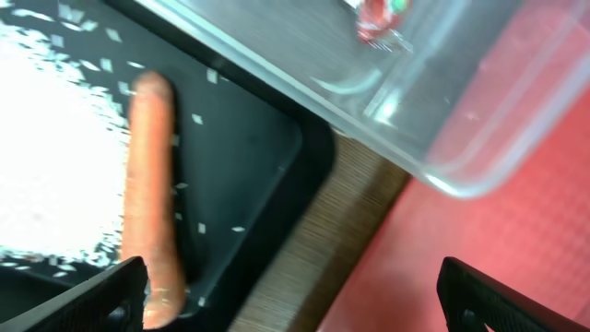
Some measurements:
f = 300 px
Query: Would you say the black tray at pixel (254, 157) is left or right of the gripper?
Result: Left
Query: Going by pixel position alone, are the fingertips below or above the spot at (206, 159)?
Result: Below
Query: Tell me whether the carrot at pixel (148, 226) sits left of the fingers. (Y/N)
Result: Y
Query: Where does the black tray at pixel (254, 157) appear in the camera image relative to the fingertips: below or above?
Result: Above
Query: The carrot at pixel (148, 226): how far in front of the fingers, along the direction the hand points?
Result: 6.0 cm
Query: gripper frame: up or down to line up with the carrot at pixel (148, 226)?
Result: Down
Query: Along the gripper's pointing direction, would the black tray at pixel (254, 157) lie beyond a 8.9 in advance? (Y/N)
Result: N
